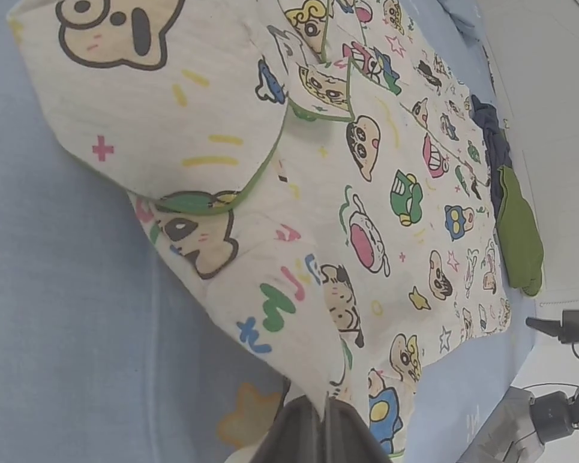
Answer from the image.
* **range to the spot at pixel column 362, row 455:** 2 in
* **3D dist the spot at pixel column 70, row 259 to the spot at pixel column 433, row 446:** 12 in
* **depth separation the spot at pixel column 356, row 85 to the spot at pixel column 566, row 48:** 22 in
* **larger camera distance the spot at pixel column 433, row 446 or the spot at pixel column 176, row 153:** The spot at pixel column 433, row 446
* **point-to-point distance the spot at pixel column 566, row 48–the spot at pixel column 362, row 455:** 56 in
